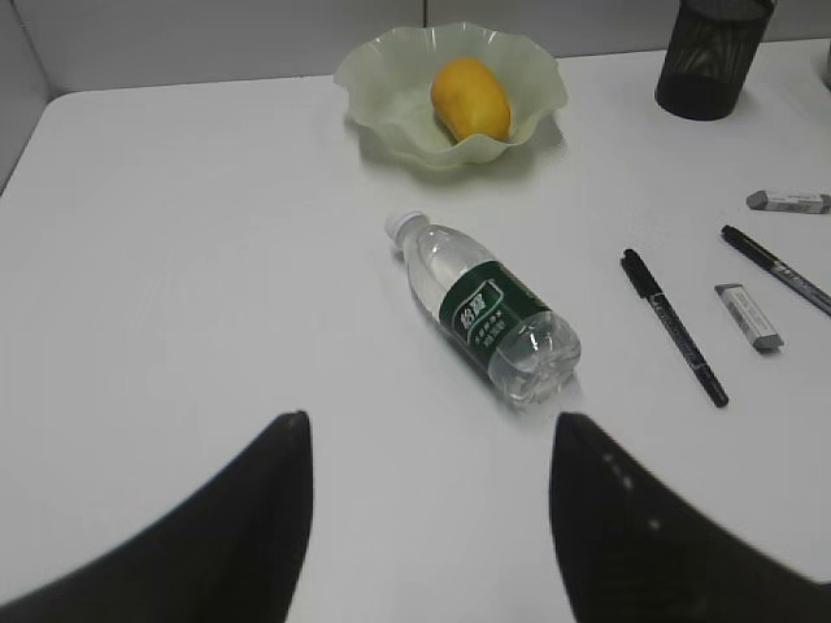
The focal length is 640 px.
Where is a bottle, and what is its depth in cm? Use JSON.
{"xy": [509, 331], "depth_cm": 38.5}
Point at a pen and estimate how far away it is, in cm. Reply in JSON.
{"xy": [632, 265], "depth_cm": 48.3}
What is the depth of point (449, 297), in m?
0.417
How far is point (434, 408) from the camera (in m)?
0.406
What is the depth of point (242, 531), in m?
0.080
